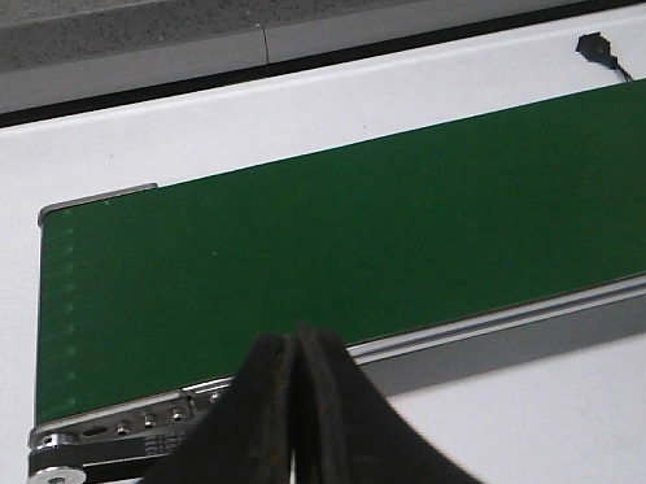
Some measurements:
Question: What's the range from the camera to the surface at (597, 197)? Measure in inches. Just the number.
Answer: 15.7

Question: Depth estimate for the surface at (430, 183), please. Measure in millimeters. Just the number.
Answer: 411

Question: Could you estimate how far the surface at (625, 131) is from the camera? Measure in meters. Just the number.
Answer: 0.432

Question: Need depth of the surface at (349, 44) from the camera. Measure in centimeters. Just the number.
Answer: 60.0

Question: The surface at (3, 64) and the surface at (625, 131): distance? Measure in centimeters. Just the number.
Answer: 48.1

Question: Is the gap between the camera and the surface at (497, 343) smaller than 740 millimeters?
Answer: Yep.

